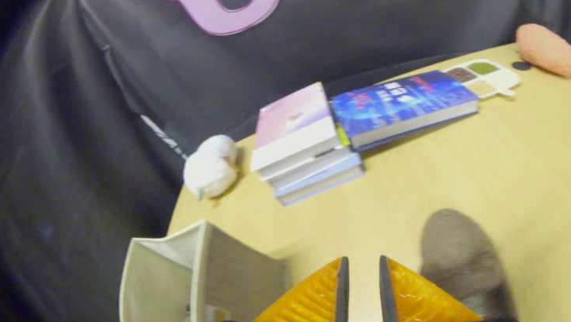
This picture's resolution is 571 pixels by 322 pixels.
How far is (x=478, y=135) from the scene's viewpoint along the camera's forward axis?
35.5cm

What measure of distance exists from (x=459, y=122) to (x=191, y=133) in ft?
2.74

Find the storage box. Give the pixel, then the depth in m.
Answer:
(172,298), 0.338 m

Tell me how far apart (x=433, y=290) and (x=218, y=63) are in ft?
2.70

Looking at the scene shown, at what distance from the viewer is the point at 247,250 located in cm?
31.1

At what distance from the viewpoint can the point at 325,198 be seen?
44.6cm

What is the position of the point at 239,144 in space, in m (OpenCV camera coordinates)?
(-0.139, -0.057, 0.763)

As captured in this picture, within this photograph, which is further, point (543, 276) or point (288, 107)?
point (288, 107)

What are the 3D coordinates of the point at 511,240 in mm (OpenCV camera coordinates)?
(270, 118, 212)

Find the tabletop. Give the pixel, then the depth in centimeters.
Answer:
(565, 188), 19.4 centimeters

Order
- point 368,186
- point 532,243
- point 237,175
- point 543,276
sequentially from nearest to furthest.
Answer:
point 543,276 < point 532,243 < point 368,186 < point 237,175

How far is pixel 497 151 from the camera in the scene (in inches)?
12.22

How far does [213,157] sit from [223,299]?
40.3 cm

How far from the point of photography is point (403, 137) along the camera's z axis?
1.474 ft

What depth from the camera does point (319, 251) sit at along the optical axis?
375 mm

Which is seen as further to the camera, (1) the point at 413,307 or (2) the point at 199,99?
(2) the point at 199,99

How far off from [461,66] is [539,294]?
2.053ft

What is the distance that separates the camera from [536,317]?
0.12 meters

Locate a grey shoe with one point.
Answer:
(459, 257)

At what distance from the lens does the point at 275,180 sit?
459mm
